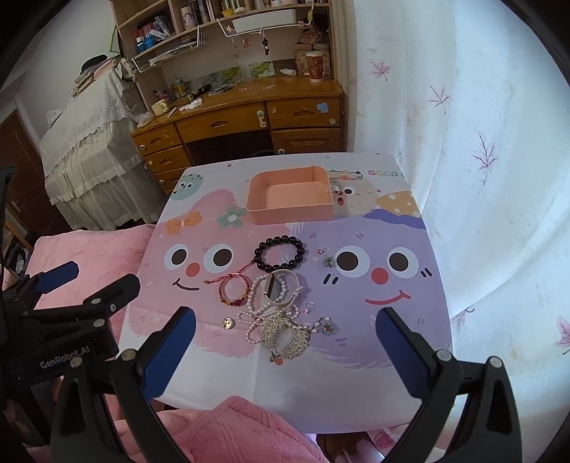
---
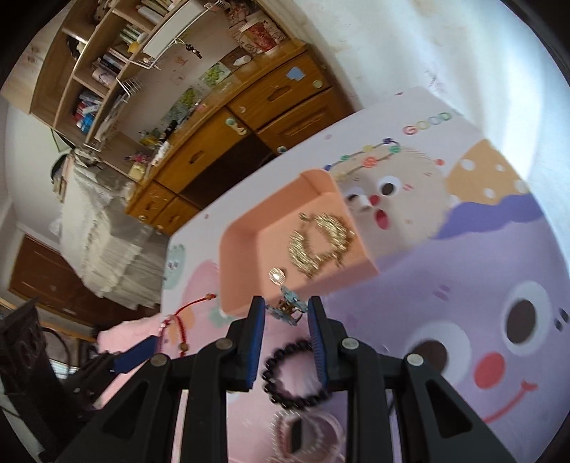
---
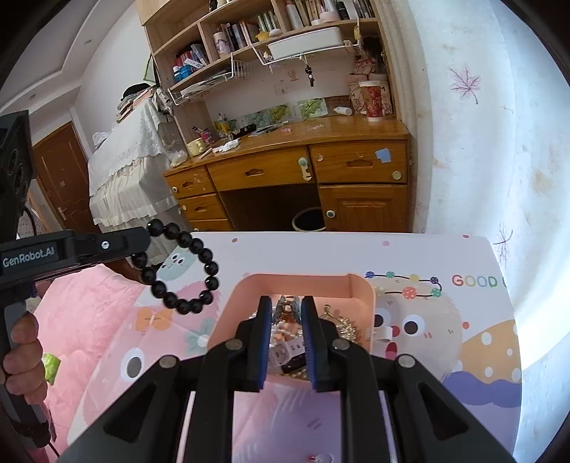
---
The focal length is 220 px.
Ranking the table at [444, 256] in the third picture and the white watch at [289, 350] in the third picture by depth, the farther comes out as the table.
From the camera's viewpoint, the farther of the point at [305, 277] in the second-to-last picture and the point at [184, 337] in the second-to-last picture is the point at [184, 337] in the second-to-last picture.
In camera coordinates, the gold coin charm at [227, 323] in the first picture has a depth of 35.2 cm.
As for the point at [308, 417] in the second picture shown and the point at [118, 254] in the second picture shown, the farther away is the point at [118, 254] in the second picture shown.
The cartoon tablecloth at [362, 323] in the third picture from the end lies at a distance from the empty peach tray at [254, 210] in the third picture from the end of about 29.1 cm.
